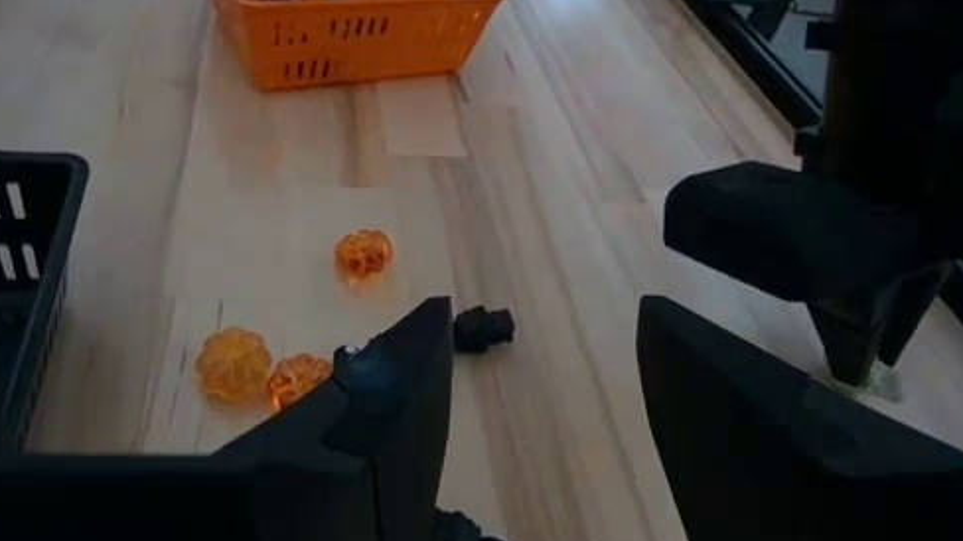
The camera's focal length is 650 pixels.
The z-distance from the camera to the orange ball at (231, 366) is 208 mm.
The width across the orange ball at (231, 366) works out to 23 mm.
The Euclidean distance from the orange ball at (231, 366) to the orange bin at (403, 30) measures 206 mm.
Seen from the camera, the orange bin lies at a depth of 346 mm.
